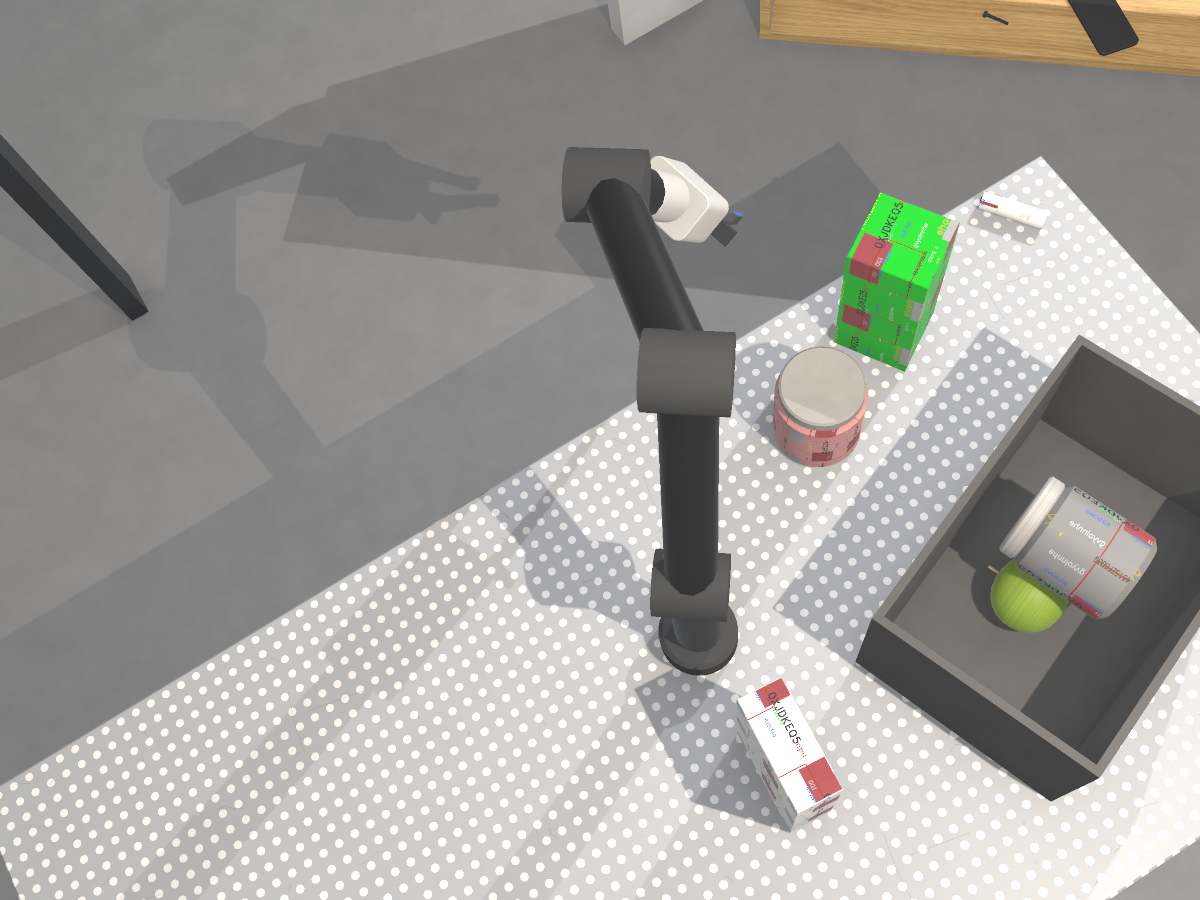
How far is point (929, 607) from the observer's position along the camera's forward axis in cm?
120.8

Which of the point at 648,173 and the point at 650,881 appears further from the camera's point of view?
the point at 650,881

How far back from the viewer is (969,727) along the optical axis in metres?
1.120

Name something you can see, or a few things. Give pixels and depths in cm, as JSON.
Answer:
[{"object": "battery", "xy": [1013, 210], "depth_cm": 132.3}]

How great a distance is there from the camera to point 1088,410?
1185mm

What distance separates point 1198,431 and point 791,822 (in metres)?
0.461

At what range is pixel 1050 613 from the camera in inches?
44.89

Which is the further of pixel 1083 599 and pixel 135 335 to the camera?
pixel 135 335

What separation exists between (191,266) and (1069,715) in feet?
5.404

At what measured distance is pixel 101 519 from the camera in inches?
83.30

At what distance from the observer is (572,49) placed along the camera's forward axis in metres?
2.337

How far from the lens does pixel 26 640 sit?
2058mm

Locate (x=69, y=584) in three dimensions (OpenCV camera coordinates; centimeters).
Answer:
(-82.7, 21.0, 208.3)

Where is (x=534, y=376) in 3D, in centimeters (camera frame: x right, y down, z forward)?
(-10.4, -11.7, 212.6)

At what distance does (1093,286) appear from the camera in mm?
1304

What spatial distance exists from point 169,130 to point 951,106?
4.442 ft

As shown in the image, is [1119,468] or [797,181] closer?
[1119,468]

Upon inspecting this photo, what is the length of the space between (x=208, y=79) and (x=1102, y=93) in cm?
154.4
